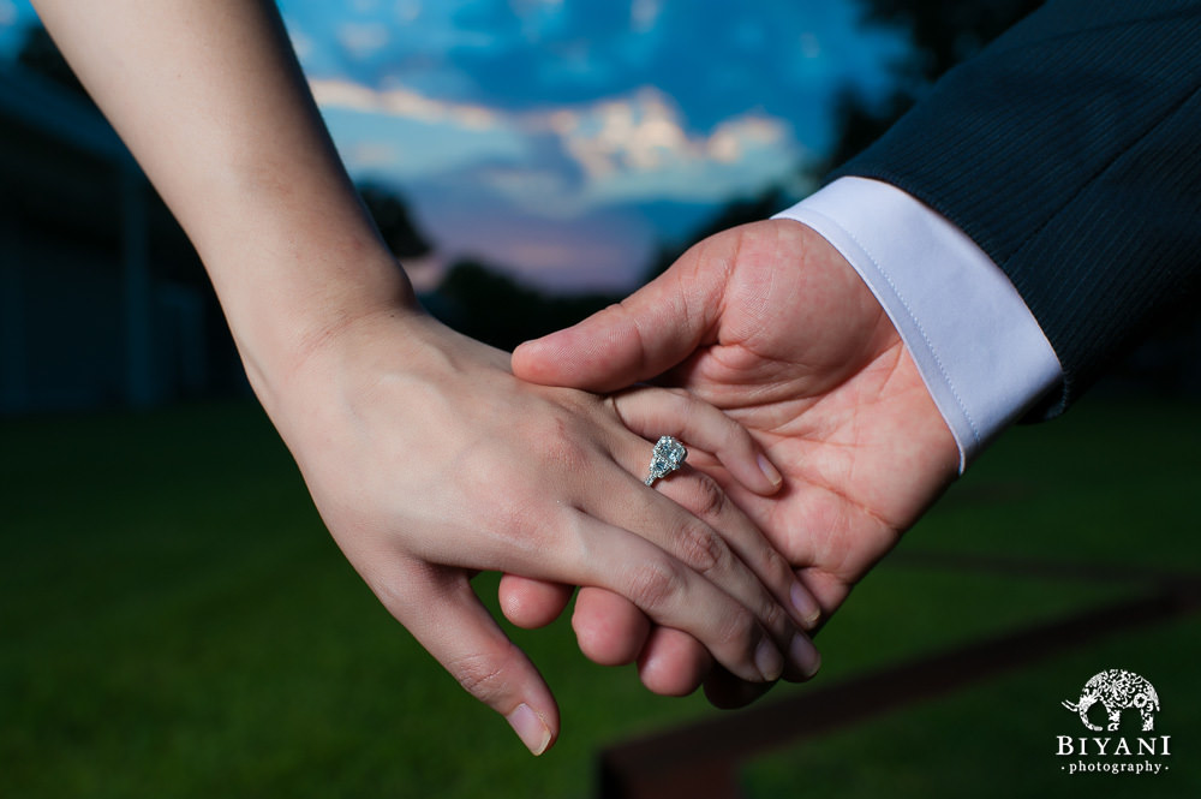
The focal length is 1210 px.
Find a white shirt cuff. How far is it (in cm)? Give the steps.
Pixel: (939, 305)
Endpoints: (838, 180), (1023, 411)
Apparent span = sqrt((1023 - 838)^2 + (411 - 180)^2) = 296 px
Physical span ≈ 8.7 cm
Depth = focal length * physical span / apparent span = 1210 * 8.7 / 296 = 35.6 cm
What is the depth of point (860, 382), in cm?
37.9
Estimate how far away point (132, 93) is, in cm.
31.9
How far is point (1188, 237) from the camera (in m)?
0.339
